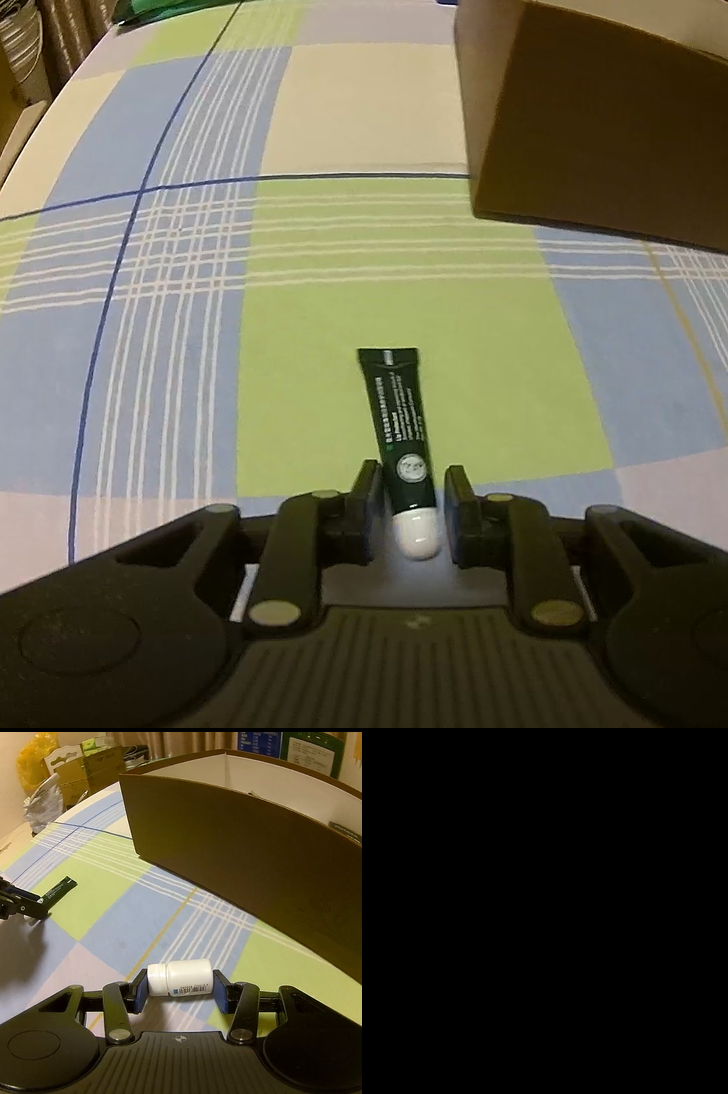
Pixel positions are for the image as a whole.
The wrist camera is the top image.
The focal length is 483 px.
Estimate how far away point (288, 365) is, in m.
0.20
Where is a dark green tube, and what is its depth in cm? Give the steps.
Position in the image: (399, 429)
Edge pixels: (379, 456), (429, 449)
Size in pixels = sqrt((429 - 379)**2 + (456 - 449)**2) = 50 px
Real size ~ 1.7 cm
Distance = focal length * real size / size in pixels = 483 * 1.7 / 50 = 16.4 cm
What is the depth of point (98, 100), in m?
0.28
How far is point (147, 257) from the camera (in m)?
0.22
